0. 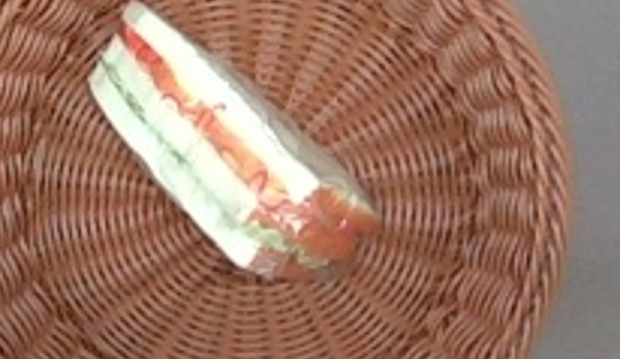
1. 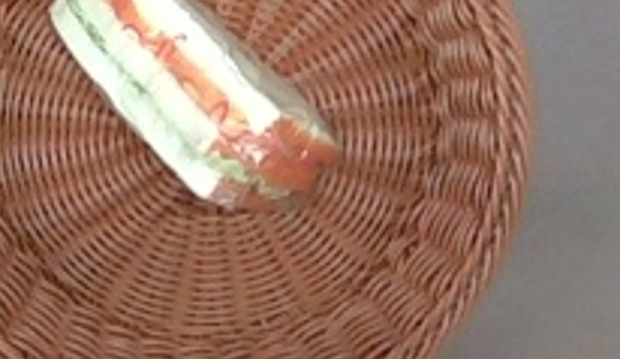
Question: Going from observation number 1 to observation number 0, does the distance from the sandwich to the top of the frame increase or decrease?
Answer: Increase.

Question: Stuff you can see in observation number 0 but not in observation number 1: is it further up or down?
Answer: Up.

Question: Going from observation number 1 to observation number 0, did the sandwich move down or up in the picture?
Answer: Down.

